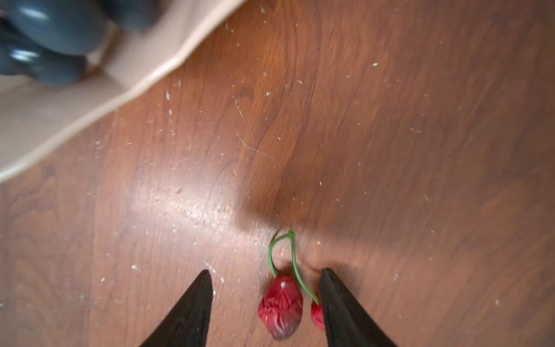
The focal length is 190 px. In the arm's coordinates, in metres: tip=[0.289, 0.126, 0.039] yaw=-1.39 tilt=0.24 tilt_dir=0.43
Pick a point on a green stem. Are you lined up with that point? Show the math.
Green stem: at (290, 235)
Where the gripper would land: (267, 240)
Gap right in the image ≈ 0.014 m
Gap up in the image ≈ 0.005 m
Image right, in the arm's axes = (cos(yaw), sin(yaw)) = (cos(-1.39), sin(-1.39)) = (0.180, -0.984)
Image up, in the arm's axes = (-sin(yaw), cos(yaw)) = (0.984, 0.180)
Move = gap right × image right + gap up × image up = 0.014 × (0.180, -0.984) + 0.005 × (0.984, 0.180) = (0.007, -0.013) m
New position = tip + move = (0.289, 0.126) + (0.007, -0.013) = (0.296, 0.113) m
Distance to move = √(0.007² + (-0.013)²) = 0.015 m
Lined up (within 0.02 m)? 0.015 < 0.02, so yes
